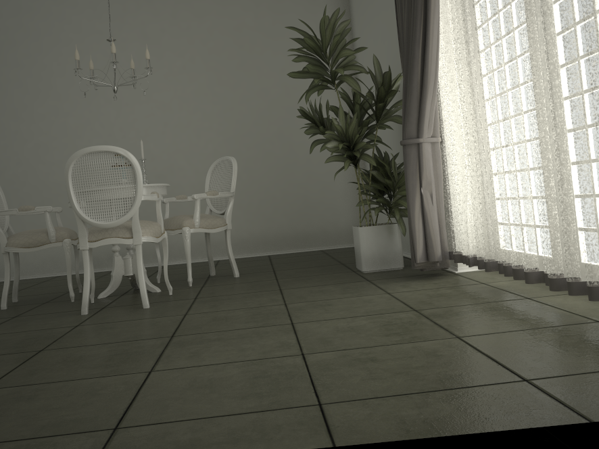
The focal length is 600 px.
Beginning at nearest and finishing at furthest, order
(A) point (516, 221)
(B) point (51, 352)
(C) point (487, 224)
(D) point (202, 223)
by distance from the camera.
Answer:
(B) point (51, 352) < (A) point (516, 221) < (C) point (487, 224) < (D) point (202, 223)

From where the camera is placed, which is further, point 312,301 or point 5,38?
point 5,38

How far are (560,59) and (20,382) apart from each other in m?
2.53

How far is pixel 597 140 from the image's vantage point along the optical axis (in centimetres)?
220

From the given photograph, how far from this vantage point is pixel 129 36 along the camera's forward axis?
692 centimetres

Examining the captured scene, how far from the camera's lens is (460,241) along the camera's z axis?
3938 millimetres

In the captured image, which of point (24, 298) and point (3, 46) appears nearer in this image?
point (24, 298)

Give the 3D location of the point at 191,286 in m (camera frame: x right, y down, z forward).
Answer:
(-0.86, 0.49, 4.81)

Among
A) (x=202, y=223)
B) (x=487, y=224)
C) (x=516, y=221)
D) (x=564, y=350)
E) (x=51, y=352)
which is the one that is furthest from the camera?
(x=202, y=223)

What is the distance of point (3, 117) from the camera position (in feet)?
22.4

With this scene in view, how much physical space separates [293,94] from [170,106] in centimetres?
147

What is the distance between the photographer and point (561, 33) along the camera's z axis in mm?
2464

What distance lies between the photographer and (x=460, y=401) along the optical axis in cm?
170

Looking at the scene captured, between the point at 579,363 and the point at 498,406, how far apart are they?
472mm

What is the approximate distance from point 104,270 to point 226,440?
5.79m

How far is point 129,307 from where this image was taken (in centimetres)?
400

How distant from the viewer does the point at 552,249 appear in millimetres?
2648

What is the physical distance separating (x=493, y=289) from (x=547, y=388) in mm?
1733

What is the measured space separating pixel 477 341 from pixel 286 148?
505 cm

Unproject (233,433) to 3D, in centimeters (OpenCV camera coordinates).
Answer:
(-17, 55, 162)

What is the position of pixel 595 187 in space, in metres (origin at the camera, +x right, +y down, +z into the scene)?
(1.16, -0.15, 2.35)

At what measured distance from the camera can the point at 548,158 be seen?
2.62 metres
